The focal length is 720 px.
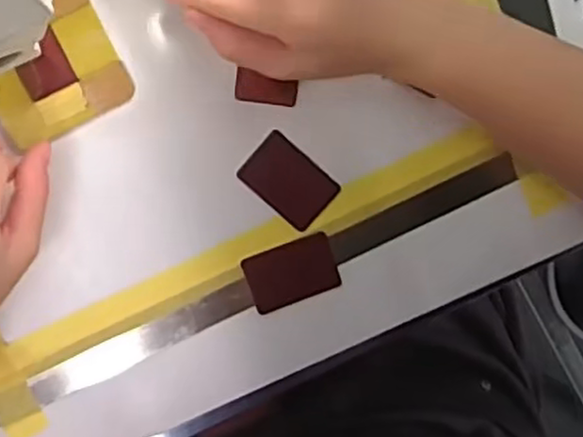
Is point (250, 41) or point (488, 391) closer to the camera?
point (250, 41)

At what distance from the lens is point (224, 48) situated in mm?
333

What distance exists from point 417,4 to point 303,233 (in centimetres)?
14.0

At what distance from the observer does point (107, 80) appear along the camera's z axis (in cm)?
38.6

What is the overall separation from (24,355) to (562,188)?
0.318 m

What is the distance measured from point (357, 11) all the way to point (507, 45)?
3.97 inches

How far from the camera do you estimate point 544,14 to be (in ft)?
1.405

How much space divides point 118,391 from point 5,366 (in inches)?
3.00

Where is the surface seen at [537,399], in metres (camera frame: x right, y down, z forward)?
(0.200, 0.148, 0.598)

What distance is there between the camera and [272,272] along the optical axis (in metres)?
0.413

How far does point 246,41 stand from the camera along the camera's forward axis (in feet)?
1.079

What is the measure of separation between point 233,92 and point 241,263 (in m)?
0.097

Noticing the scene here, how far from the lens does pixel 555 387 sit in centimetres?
60.3

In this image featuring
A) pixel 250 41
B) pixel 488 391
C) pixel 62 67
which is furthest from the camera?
pixel 488 391

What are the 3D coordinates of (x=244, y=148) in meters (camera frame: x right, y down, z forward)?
(-0.027, -0.040, 0.410)

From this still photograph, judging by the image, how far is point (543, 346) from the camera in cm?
61.5

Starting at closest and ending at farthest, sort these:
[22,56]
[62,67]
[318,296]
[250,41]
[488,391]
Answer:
[22,56] < [250,41] < [62,67] < [318,296] < [488,391]

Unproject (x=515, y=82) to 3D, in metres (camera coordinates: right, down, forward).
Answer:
(0.122, -0.074, 0.403)

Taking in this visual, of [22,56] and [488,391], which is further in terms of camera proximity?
[488,391]

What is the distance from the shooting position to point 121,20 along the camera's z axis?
0.385m

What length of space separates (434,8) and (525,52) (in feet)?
0.208

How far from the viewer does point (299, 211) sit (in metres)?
0.415
